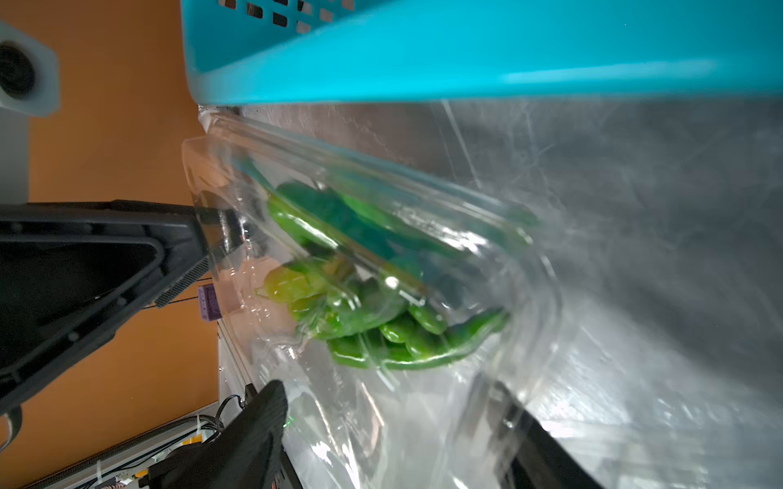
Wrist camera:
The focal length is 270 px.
- Estimate the left/right move needed to align the gripper with the teal basket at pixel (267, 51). (Unit: mm)
- Left by 34 millimeters
- tcp to the teal basket along the approach axis, how far
(Unit: mm)
- 30 millimeters
